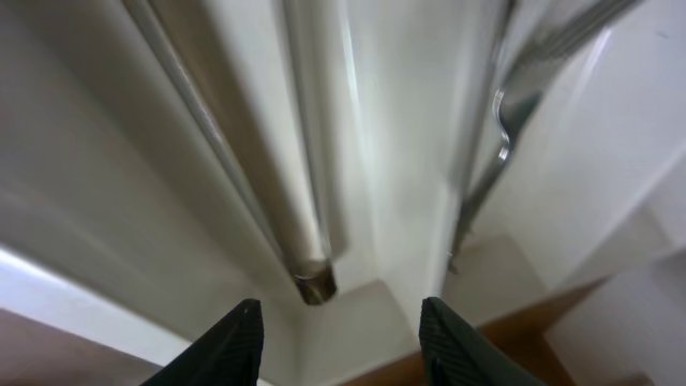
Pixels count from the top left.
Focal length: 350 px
Depth check: is the point at (319,186) in front of the point at (54,323) from the camera's point of view? True or false?

false

What's the distance to the point at (487,355) from the camera position? Round it.

6 cm

Camera distance of the point at (567,137)? Round it.

18 cm

